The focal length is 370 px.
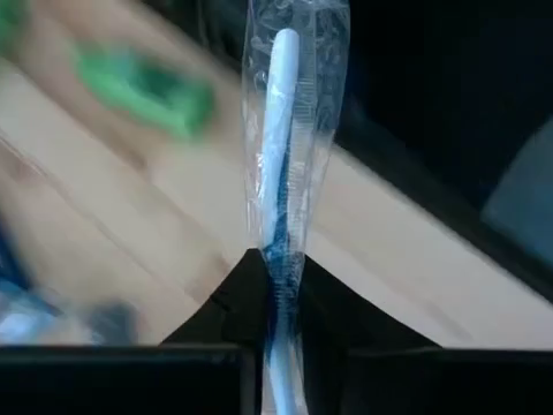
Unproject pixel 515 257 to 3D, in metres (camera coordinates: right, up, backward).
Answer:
(0.145, -0.031, -0.240)

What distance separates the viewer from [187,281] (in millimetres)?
219

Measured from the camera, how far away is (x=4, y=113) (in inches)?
9.21

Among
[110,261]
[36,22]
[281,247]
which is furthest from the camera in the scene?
[36,22]

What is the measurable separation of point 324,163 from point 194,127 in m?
0.086

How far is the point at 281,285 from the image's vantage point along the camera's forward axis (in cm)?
9.6

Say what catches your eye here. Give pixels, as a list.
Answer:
- clear-wrapped white-and-blue toothbrush [280,138]

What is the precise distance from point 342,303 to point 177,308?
0.164 m

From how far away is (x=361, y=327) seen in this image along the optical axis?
0.212 ft

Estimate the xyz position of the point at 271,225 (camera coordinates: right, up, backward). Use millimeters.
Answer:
(-1, -4, -93)

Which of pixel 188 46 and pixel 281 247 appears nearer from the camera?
pixel 281 247

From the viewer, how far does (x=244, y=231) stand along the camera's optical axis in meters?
0.228

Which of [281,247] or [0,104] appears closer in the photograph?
[281,247]

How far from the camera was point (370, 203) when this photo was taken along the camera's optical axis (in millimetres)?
237

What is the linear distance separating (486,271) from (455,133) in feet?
0.333

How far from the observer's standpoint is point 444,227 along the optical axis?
23.8cm

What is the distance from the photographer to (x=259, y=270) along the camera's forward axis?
9.0 cm

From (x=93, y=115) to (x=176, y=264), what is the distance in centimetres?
11.4
